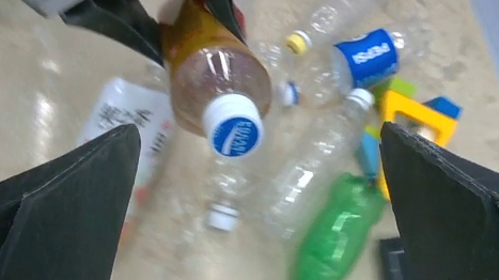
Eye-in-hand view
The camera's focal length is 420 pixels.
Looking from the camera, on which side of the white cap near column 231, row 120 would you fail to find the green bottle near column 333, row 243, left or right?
left
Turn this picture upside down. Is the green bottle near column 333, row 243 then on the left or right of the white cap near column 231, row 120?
left
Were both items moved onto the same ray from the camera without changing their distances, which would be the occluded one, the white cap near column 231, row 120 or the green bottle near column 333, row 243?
the green bottle
